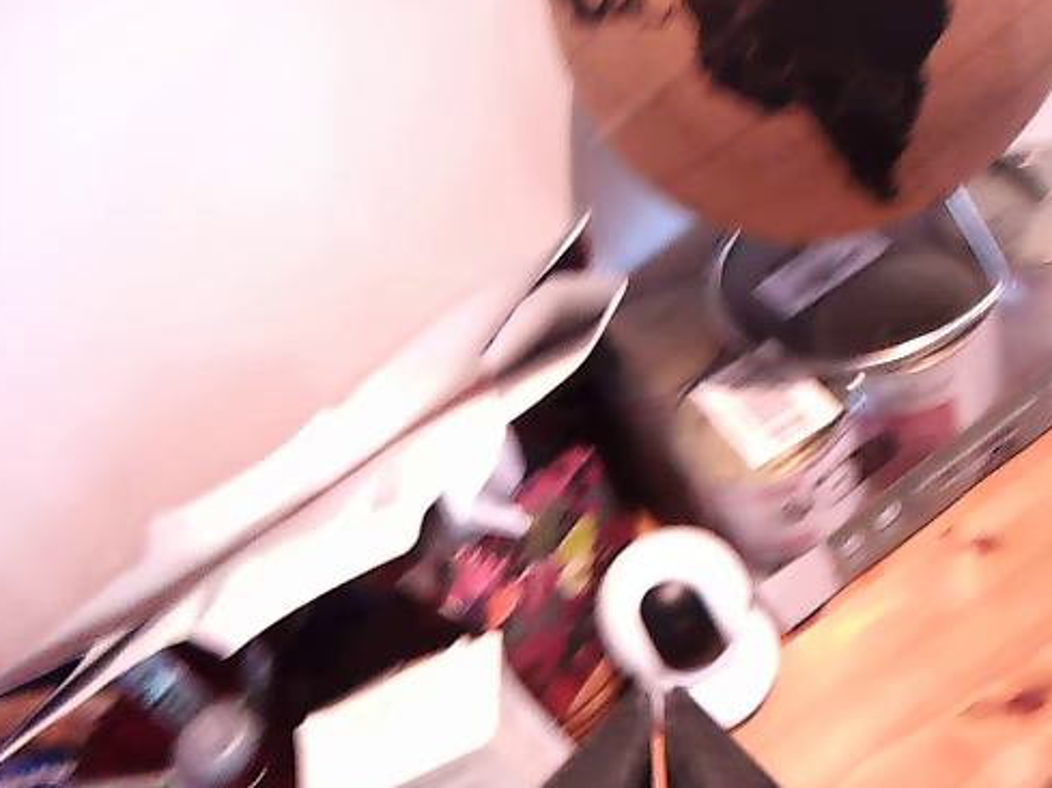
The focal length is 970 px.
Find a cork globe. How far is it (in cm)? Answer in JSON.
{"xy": [803, 108], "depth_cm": 40.8}
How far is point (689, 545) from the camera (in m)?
0.533
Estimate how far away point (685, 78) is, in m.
0.414
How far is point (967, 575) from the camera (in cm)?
61.5
